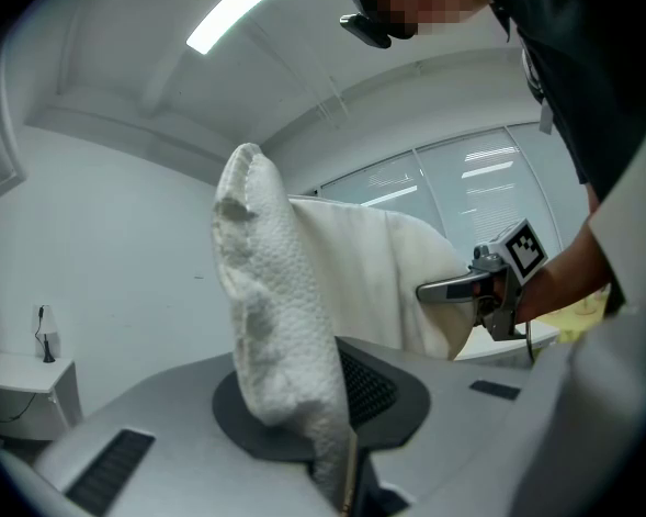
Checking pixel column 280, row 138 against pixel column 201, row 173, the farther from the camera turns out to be pixel column 280, row 138.
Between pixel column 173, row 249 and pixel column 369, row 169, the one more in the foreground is pixel column 173, row 249.
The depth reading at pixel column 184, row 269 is 1.35 m.
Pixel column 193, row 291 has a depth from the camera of 1.38 m.
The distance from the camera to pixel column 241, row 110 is 1.72 m.
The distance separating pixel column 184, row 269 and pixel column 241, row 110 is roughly 2.27 m.
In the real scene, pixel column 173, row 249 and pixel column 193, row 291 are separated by 0.46 m, point to point.
